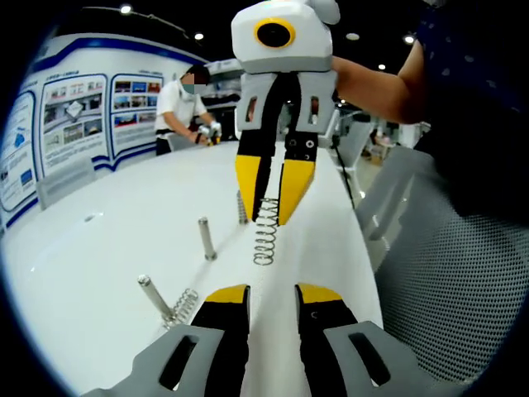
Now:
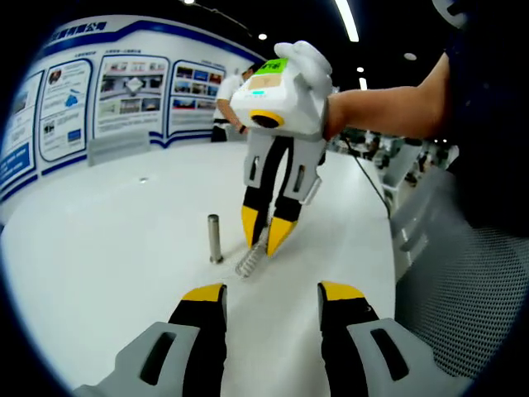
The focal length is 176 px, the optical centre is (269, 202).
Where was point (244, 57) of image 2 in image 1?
[181, 60]
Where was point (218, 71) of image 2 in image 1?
[156, 79]
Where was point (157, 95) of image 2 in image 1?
[98, 116]
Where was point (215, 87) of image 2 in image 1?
[154, 96]
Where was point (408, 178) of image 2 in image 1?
[363, 153]
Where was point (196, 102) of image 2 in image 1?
[137, 115]
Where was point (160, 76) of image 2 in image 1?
[99, 95]
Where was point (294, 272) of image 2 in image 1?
[259, 311]
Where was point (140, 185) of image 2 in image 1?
[85, 227]
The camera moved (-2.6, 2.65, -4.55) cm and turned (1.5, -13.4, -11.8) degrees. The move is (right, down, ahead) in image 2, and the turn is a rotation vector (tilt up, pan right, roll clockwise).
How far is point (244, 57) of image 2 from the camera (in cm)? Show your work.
In image 1: (181, 60)
Lens distortion: too large to triangulate
Depth by eye ≈ 230.3 cm
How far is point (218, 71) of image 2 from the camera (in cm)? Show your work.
In image 1: (156, 79)
Lens distortion: too large to triangulate
Depth by eye ≈ 207.0 cm
